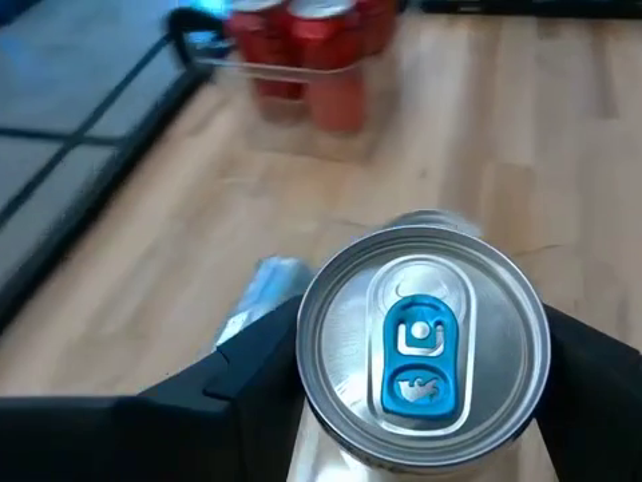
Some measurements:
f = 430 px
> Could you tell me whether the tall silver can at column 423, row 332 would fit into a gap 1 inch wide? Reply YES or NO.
NO.
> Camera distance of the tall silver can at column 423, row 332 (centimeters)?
The tall silver can at column 423, row 332 is at a depth of 8.9 centimeters.
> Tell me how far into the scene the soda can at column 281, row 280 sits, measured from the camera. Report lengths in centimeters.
The camera sees the soda can at column 281, row 280 at a depth of 29.2 centimeters.
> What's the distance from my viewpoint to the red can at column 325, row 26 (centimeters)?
The red can at column 325, row 26 has a depth from the camera of 37.1 centimeters.
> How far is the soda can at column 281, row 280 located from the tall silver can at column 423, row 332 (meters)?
As the crow flies, the soda can at column 281, row 280 to the tall silver can at column 423, row 332 is 0.215 meters.
